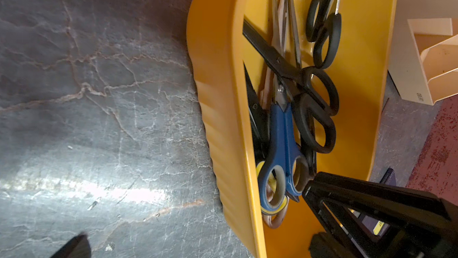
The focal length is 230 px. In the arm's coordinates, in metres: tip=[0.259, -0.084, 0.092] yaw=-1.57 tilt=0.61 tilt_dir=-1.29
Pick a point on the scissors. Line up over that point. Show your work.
Scissors: at (292, 82)
Going straight down, the gripper lands at: (134, 161)
Gap right in the image ~ 0.126 m
Gap up in the image ~ 0.044 m
Image right, in the arm's axes = (cos(yaw), sin(yaw)) = (cos(-1.57), sin(-1.57)) = (0.001, -1.000)
Image up, in the arm's axes = (-sin(yaw), cos(yaw)) = (1.000, 0.001)
Move = gap right * image right + gap up * image up = 0.126 * (0.001, -1.000) + 0.044 * (1.000, 0.001) = (0.044, -0.126) m
Goal = tip + move = (0.259, -0.084) + (0.044, -0.126) = (0.303, -0.210) m
Distance to move = sqrt(0.044**2 + (-0.126)**2) = 0.133 m
Lined up to begin with (within 0.02 m)? 0.133 >= 0.02, so no
